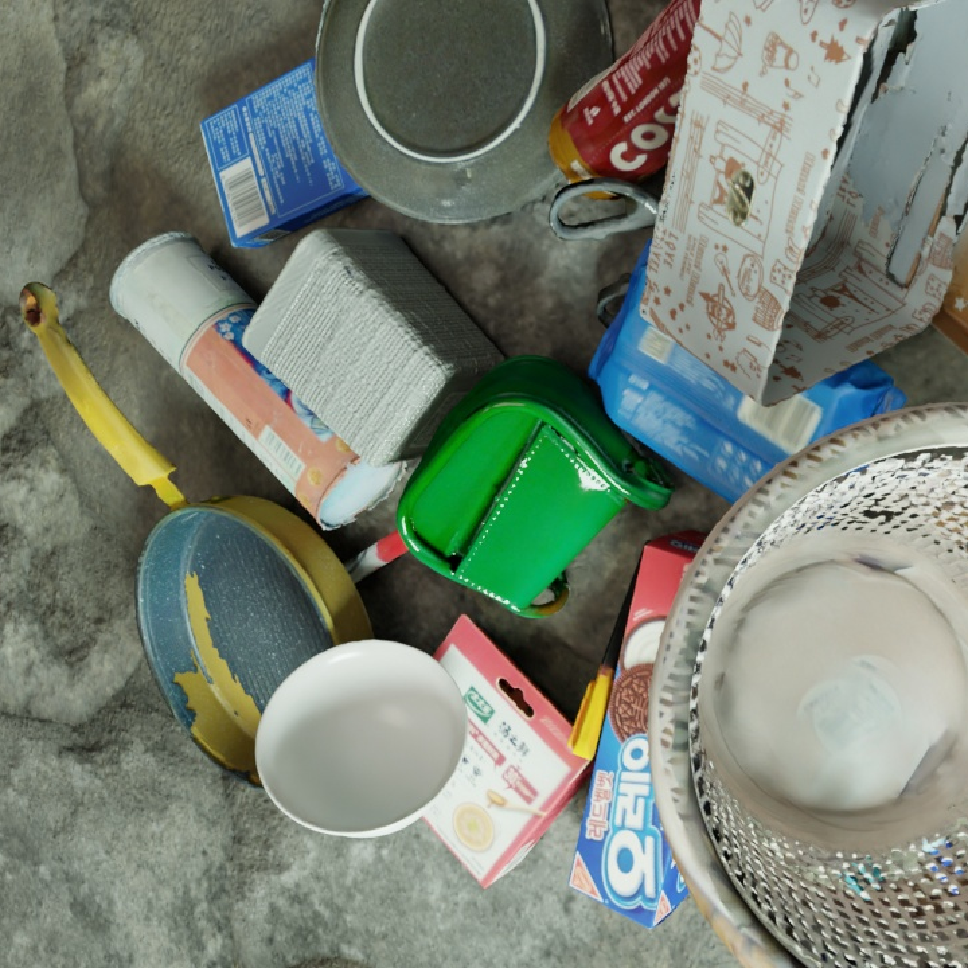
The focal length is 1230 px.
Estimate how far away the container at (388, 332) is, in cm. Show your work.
Edge pixels: (290, 257), (450, 410)
Real size ~ 12.8 cm
Apparent size = sqrt((450 - 290)**2 + (410 - 257)**2) = 221 px
Depth = focal length * real size / apparent size = 1230 * 12.8 / 221 = 71.2 cm
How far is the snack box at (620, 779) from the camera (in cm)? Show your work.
Edge pixels: (665, 535), (645, 928)
Real size ~ 21.2 cm
Apparent size = sqrt((665 - 645)**2 + (928 - 535)**2) = 394 px
Depth = focal length * real size / apparent size = 1230 * 21.2 / 394 = 66.2 cm
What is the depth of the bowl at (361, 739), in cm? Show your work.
Edge pixels: (255, 739), (466, 739)
Real size ~ 12.0 cm
Apparent size = 466 - 255 = 211 px
Depth = focal length * real size / apparent size = 1230 * 12.0 / 211 = 70.0 cm
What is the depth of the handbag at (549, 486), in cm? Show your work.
Edge pixels: (416, 559), (593, 386)
Real size ~ 13.6 cm
Apparent size = sqrt((593 - 416)**2 + (559 - 386)**2) = 248 px
Depth = focal length * real size / apparent size = 1230 * 13.6 / 248 = 67.5 cm
